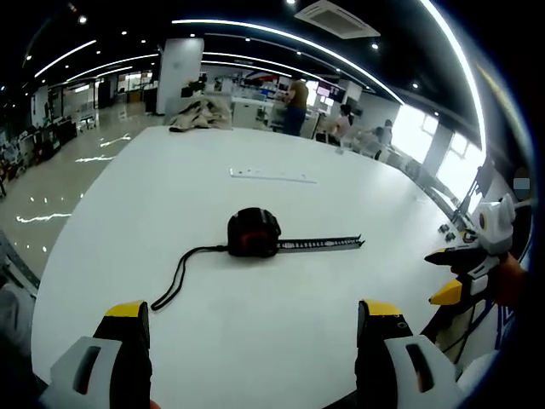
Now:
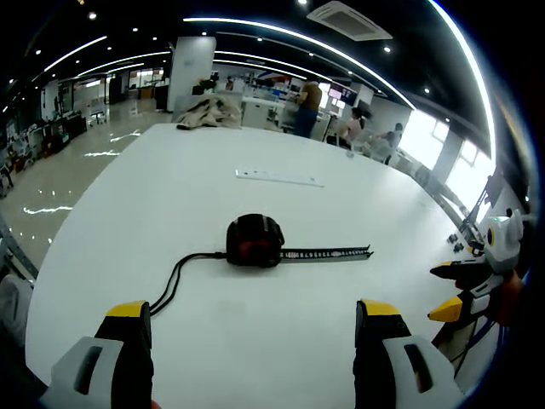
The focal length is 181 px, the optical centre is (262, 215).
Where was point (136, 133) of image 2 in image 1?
[126, 137]
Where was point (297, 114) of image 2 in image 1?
[286, 113]
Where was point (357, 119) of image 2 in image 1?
[345, 116]
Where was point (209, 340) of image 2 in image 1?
[217, 329]
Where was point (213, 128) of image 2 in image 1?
[205, 129]
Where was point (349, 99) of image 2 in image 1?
[337, 96]
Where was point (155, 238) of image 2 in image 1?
[157, 236]
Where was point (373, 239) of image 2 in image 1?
[364, 229]
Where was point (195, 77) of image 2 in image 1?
[184, 79]
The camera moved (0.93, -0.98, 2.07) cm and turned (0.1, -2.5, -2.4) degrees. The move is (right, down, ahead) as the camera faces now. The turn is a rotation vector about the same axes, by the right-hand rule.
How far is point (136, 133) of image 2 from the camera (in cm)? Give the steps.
Match in image 1: (126, 137)
Lens distortion: too large to triangulate
Estimated depth ≈ 269.3 cm
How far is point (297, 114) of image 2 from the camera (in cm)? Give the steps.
Match in image 1: (286, 113)
Lens distortion: too large to triangulate
Estimated depth ≈ 279.5 cm
